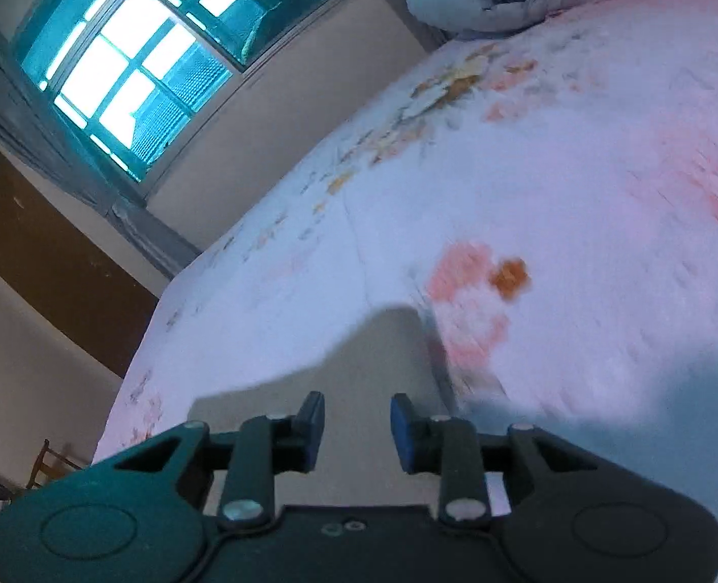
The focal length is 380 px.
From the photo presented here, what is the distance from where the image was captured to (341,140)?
934mm

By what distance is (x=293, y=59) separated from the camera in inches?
55.98

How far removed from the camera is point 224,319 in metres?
0.610

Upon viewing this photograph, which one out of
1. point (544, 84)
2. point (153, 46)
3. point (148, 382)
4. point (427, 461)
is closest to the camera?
point (427, 461)

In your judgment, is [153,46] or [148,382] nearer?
[148,382]

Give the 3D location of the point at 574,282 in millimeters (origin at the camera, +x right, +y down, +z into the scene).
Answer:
(121, -6, 188)

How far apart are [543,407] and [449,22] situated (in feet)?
3.332

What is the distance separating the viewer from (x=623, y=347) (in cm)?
14.4

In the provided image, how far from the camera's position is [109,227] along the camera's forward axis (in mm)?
1676

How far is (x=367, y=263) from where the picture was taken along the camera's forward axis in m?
0.372

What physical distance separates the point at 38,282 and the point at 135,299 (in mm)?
796

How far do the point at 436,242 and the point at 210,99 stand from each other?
5.377 feet

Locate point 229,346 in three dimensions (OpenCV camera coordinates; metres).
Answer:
(-0.183, 0.076, 0.509)

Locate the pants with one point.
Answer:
(365,353)

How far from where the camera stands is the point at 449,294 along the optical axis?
255 mm

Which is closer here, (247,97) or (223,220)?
(247,97)

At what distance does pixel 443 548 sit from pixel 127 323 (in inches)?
96.21

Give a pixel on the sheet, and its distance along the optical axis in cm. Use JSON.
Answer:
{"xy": [593, 196], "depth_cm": 21.5}

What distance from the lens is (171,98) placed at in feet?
5.015
